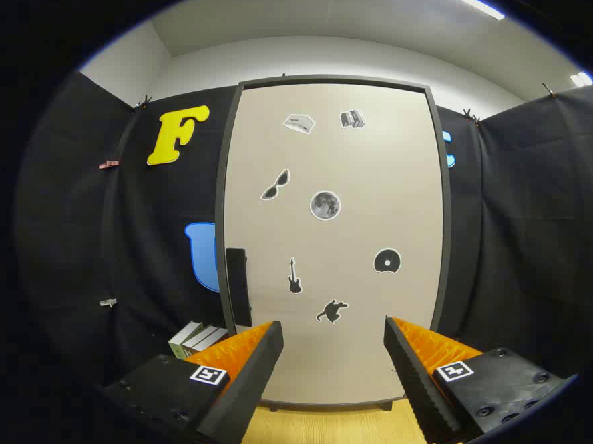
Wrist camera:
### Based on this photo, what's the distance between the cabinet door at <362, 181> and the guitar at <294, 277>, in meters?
~0.196 m

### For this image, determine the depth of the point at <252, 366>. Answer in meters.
~0.091 m

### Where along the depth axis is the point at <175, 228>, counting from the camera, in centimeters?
~74.8 cm

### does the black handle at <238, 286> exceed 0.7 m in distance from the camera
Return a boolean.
false

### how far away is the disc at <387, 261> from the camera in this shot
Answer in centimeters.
~30.5 cm

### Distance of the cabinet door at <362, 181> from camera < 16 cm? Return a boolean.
false

